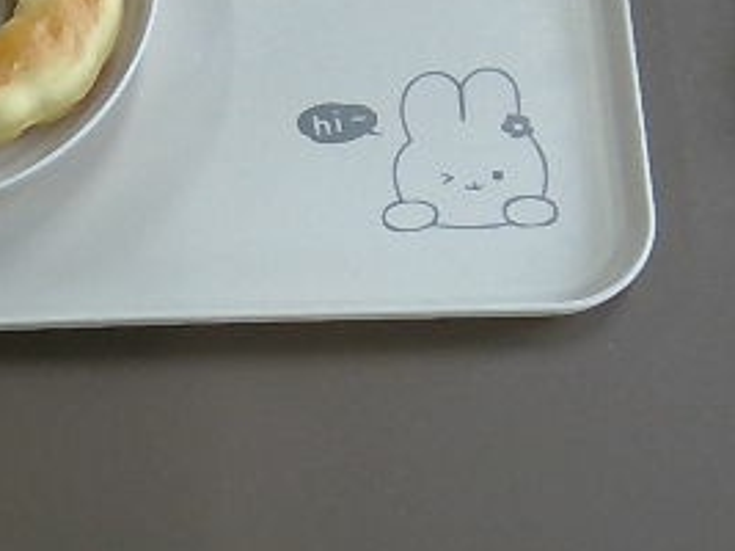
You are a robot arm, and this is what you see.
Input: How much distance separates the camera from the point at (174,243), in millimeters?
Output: 448 mm from the camera.
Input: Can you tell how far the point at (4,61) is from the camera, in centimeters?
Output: I'd say 43.7 cm.
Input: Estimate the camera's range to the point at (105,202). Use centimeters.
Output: It's roughly 45.3 cm from the lens.
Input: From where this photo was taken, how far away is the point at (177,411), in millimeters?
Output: About 426 mm.
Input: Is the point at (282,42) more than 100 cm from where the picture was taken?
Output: no
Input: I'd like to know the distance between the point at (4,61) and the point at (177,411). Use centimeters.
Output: I get 13.5 cm.
